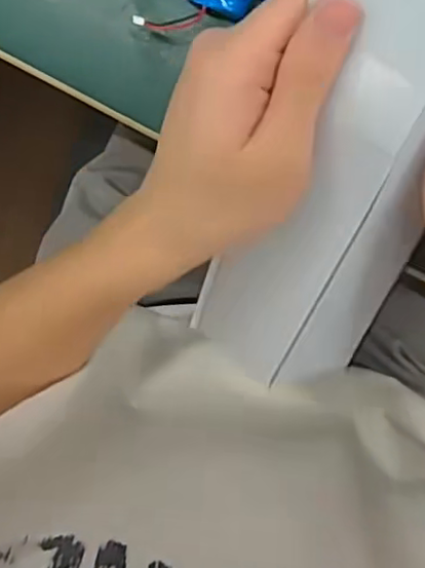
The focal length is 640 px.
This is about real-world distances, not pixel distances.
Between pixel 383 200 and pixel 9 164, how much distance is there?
0.66m

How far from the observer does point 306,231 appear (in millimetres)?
290

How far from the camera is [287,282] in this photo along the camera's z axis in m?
0.32

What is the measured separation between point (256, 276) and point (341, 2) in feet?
0.52

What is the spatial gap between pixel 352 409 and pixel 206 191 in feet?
0.90

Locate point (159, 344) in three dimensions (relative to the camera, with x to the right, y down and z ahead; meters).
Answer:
(-0.037, 0.038, 0.448)

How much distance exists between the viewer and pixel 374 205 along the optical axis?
0.26 m

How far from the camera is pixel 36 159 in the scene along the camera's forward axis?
2.747 feet

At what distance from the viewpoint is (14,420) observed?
1.051 ft

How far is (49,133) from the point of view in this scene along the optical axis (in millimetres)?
839

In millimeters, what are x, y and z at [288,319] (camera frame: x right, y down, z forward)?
(38, 15, 335)

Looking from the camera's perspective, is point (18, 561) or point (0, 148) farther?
point (0, 148)

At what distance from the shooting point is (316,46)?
0.700ft

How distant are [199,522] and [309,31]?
225 mm

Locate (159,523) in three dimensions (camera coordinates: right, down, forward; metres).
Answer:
(-0.025, 0.103, 0.308)

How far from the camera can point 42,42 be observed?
1.425 feet

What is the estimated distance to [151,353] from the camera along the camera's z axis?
43.8cm

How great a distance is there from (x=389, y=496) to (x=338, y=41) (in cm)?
29.4

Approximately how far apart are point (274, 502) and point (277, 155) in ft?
0.63
